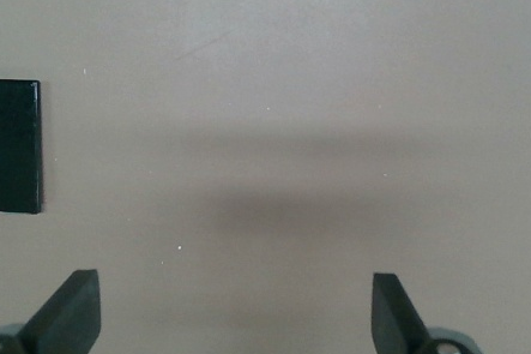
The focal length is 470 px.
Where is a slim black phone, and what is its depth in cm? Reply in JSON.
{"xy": [8, 124], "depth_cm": 53.2}
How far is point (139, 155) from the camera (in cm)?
54.1
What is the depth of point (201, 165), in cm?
54.2
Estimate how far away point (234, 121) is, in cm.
53.5
